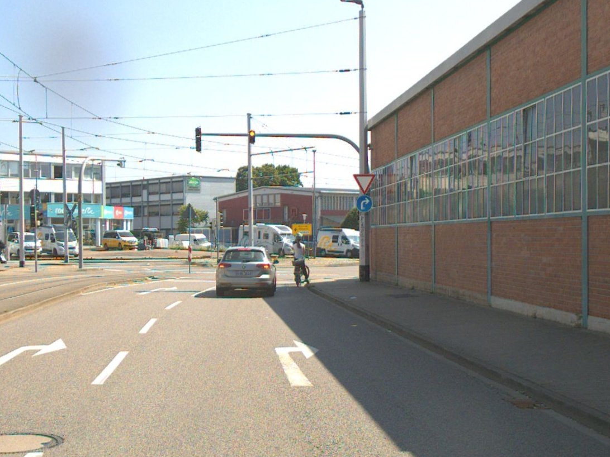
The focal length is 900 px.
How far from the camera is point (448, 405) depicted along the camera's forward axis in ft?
29.0

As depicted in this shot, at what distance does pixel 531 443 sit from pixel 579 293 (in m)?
8.12

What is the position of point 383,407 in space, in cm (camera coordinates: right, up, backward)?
(75, -165, -880)

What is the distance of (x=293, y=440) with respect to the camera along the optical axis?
278 inches

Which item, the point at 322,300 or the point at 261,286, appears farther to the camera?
the point at 261,286

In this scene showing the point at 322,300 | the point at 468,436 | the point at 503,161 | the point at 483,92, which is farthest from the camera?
the point at 322,300

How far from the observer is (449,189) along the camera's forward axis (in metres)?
22.8

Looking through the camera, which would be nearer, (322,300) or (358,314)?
(358,314)

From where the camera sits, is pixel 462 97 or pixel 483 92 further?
pixel 462 97

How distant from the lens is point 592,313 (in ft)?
47.1

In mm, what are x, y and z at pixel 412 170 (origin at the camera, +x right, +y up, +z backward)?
(3204, 1658, -27303)

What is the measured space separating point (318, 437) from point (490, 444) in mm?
1335

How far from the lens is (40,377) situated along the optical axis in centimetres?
1020

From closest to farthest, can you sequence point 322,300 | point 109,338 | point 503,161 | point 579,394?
point 579,394 < point 109,338 < point 503,161 < point 322,300

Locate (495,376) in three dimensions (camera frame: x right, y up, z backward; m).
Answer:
(2.24, -1.68, -10.87)

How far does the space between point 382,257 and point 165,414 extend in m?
24.8

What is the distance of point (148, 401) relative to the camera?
8884mm

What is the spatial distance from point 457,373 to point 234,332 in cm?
584

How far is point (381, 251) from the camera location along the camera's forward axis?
3264 centimetres

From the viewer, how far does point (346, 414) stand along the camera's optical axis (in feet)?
27.3

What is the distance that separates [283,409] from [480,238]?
496 inches

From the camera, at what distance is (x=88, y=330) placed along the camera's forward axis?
16.0 metres

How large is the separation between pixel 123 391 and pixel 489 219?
11.8 meters
